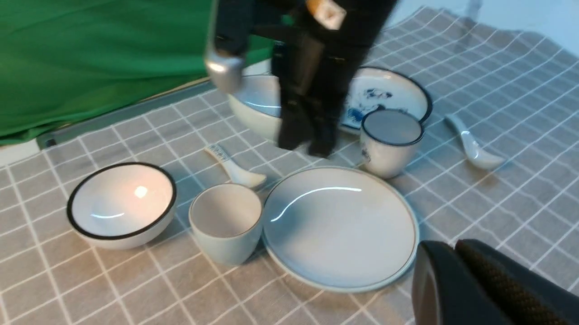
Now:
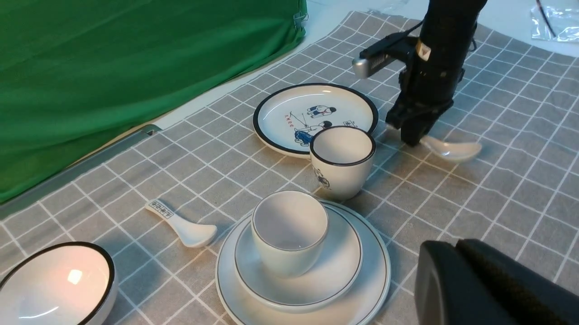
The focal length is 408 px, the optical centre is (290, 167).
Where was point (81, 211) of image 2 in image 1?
[148, 141]
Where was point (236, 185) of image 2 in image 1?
hidden
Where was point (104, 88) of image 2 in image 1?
[185, 36]
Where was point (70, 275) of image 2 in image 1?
[137, 190]
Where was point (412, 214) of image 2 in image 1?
[448, 202]
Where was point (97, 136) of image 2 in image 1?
[170, 78]
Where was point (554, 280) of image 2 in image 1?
[571, 285]
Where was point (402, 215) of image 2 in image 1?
[438, 201]
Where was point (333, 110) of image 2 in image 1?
[389, 95]
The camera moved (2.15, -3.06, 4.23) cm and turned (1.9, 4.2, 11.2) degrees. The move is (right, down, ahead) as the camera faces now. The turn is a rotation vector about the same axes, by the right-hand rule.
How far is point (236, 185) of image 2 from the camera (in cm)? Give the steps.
Same point in image 1: hidden, so can't triangulate
Depth ≈ 55.1 cm
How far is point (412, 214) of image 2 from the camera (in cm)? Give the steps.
Same point in image 1: (448, 202)
Lens distortion: small
With the camera's turn undone = (448, 202) rotated by (-1.9, -4.2, -11.2) degrees = (420, 187)
Shift in y = 187 − 214 = -27 px
Pixels from centre = 187 − 167 = 20 px
Depth = (focal length × move down − pixels from centre × move ahead) ÷ shift = (408 × (-3.06) − 20 × 4.23) ÷ (-27) = (-1248.48 − 84.6) ÷ (-27) = -1333.08 ÷ (-27) = 49.4 cm
